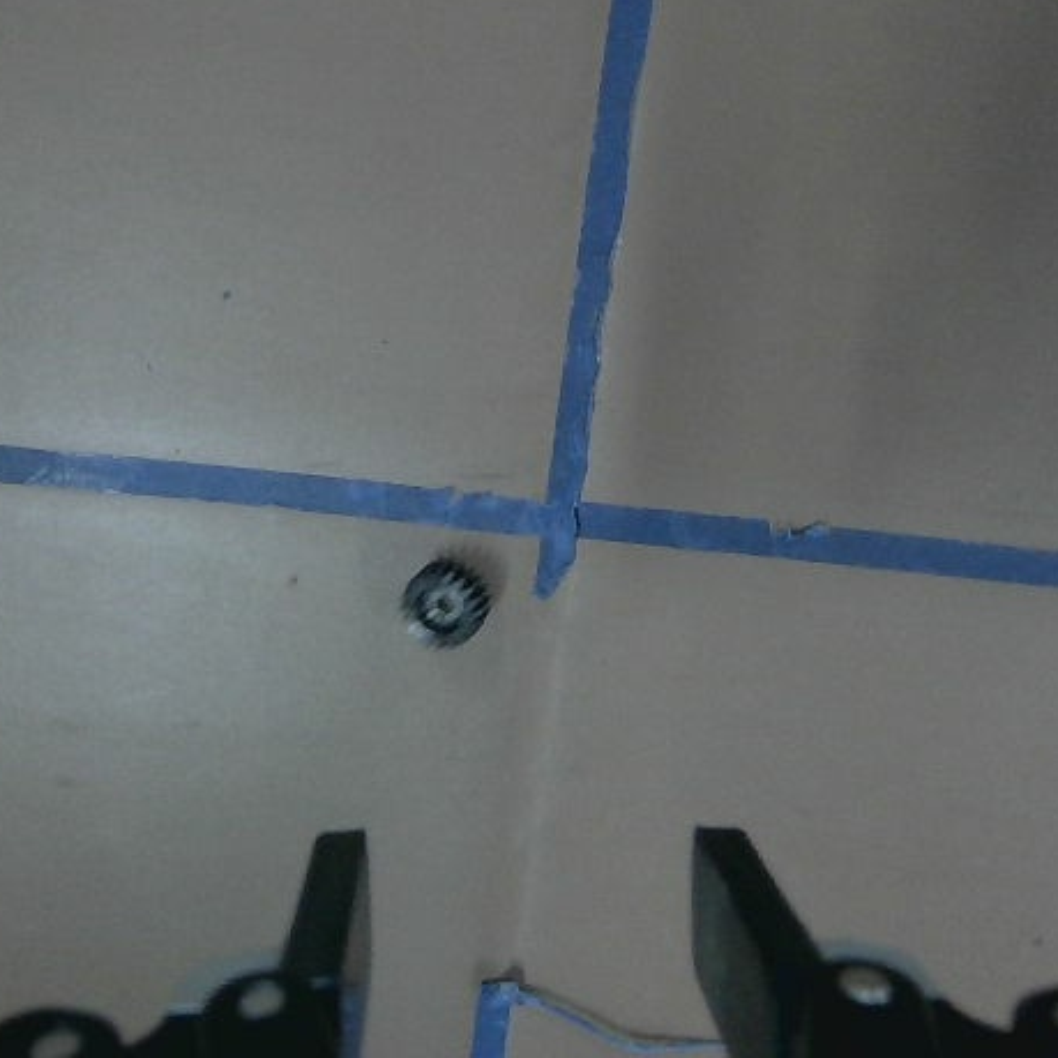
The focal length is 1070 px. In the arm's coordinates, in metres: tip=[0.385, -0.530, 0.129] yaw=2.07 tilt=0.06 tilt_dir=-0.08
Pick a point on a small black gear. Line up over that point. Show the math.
Small black gear: at (448, 598)
Spot straight below the gripper: (512, 647)
Error right in the picture ≈ -0.017 m
Error up in the picture ≈ 0.015 m
Picture right, in the arm's axes = (cos(yaw), sin(yaw)) = (cos(2.07), sin(2.07)) = (-0.479, 0.878)
Picture up, in the arm's axes = (-sin(yaw), cos(yaw)) = (-0.878, -0.479)
Move = error right * picture right + error up * picture up = -0.017 * (-0.479, 0.878) + 0.015 * (-0.878, -0.479) = (-0.005, -0.022) m
Target = tip + move = (0.385, -0.530) + (-0.005, -0.022) = (0.380, -0.552) m
Length of the move = sqrt((-0.005)^2 + (-0.022)^2) = 0.023 m
Lined up already (within 0.02 m)? 0.023 >= 0.02, so no
